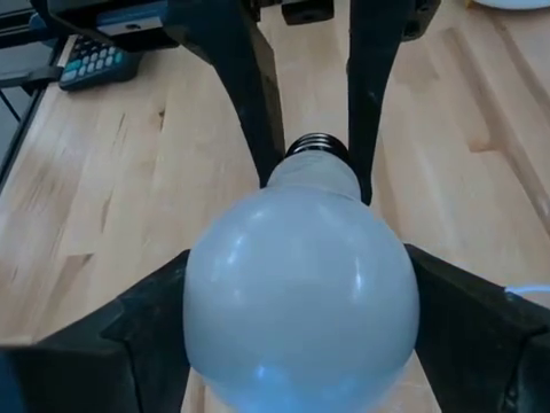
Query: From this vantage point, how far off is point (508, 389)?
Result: Around 6.4 centimetres.
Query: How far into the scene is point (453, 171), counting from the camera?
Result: Around 34.5 centimetres.
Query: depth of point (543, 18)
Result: Around 44.4 centimetres.
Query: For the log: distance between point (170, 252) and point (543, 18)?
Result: Around 50.5 centimetres.
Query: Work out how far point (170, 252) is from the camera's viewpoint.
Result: Around 34.2 centimetres.
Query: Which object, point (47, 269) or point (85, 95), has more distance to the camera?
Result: Point (85, 95).
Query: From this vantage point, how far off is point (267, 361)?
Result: Around 6.9 centimetres.
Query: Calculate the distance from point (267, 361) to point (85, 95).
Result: Around 54.7 centimetres.
